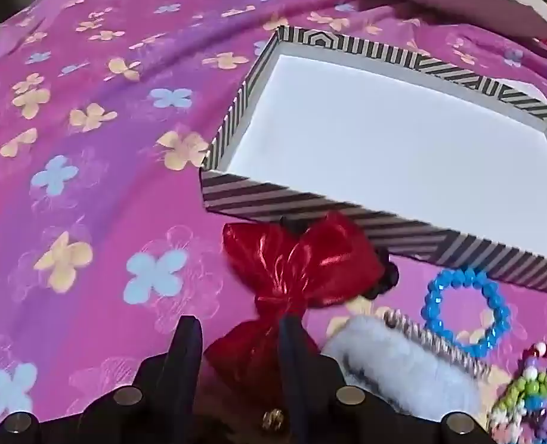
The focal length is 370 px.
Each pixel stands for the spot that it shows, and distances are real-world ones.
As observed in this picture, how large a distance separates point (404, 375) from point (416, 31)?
0.496 metres

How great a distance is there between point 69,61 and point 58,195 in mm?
233

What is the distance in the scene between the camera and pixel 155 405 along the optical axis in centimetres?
7.4

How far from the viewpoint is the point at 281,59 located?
354mm

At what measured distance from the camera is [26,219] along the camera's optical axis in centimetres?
21.7

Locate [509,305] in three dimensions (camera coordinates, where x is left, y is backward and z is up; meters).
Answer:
(-0.159, -0.204, -0.054)

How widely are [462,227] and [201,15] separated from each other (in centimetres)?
42.2

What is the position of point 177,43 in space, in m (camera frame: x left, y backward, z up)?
(0.097, -0.343, 0.188)

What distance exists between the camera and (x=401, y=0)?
516 millimetres

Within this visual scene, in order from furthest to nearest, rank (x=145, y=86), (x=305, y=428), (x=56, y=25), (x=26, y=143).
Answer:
1. (x=56, y=25)
2. (x=145, y=86)
3. (x=26, y=143)
4. (x=305, y=428)

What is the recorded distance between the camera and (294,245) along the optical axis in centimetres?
18.9

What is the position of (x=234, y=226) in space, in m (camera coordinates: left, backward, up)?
(0.020, -0.189, -0.002)

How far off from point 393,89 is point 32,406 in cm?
38.8

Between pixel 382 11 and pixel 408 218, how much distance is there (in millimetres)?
419

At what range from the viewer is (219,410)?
0.158 m

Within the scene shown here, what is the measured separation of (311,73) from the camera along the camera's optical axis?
13.42 inches

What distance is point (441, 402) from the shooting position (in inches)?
4.83

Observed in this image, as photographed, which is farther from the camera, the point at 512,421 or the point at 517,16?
the point at 517,16

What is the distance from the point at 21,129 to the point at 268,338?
281 mm

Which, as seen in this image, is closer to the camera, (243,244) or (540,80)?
(243,244)

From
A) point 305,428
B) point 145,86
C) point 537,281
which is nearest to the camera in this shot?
point 305,428

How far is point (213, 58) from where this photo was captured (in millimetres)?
355
